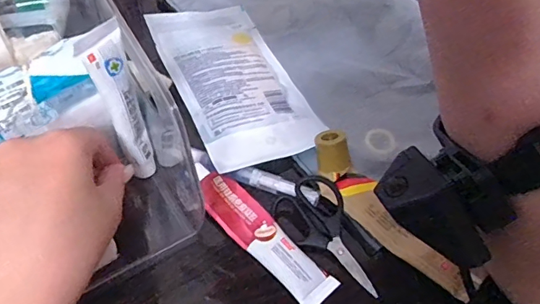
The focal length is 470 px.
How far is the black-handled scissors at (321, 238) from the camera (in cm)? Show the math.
Edge pixels: (290, 182), (376, 299)
Physical size across the view ≈ 9.3 cm
Size in the image = √((376 − 290)² + (299 − 182)²) = 145 px
Depth = focal length × physical size / size in the image = 470 × 9.3 / 145 = 30.1 cm
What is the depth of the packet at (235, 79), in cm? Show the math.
Edge pixels: (199, 11), (273, 160)
Physical size across the view ≈ 13.5 cm
Size in the image = √((273 − 199)² + (160 − 11)²) = 166 px
Depth = focal length × physical size / size in the image = 470 × 13.5 / 166 = 38.2 cm
